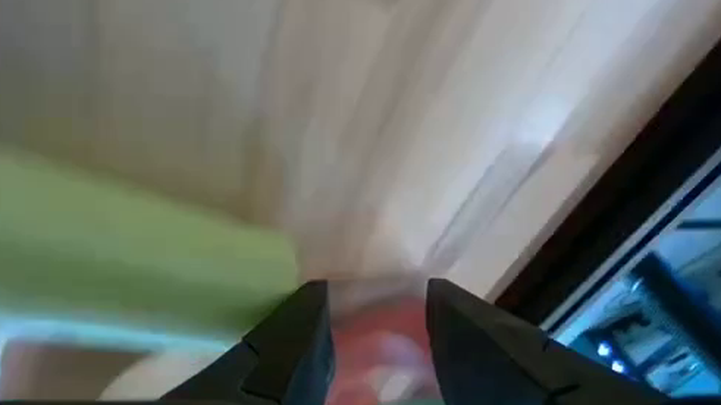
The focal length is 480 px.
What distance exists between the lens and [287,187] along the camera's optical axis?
11.2cm

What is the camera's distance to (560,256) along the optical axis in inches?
6.76

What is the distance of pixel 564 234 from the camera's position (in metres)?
0.169

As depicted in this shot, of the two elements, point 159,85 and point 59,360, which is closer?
point 159,85

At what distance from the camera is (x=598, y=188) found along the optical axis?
15.8cm

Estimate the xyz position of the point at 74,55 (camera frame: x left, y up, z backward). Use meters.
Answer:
(0.046, 0.024, -0.075)

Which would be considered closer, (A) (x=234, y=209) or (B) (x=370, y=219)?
(A) (x=234, y=209)

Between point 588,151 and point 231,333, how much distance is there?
0.116 m

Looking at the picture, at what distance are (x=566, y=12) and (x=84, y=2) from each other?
95 millimetres

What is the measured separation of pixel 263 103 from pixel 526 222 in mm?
104

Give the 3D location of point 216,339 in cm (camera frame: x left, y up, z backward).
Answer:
(2.9, -2.8, -9.4)

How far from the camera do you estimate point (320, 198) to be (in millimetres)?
119

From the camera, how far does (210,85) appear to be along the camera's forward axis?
8.8 centimetres

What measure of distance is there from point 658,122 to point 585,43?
45 millimetres

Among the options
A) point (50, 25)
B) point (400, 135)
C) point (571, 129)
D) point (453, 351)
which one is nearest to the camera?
point (50, 25)

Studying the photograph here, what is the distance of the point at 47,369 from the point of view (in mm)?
119

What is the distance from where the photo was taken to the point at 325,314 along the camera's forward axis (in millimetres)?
101
